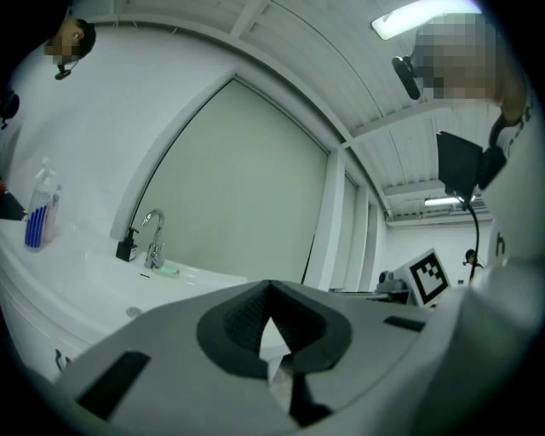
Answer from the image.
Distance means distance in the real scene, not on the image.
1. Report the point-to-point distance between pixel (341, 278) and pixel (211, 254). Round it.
72 in.
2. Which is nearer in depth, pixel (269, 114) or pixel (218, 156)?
Pixel (218, 156).
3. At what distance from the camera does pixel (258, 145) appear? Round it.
40 in.
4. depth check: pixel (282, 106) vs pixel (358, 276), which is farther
Pixel (358, 276).
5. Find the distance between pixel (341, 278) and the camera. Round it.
66 in.
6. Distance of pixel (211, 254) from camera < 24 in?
No.
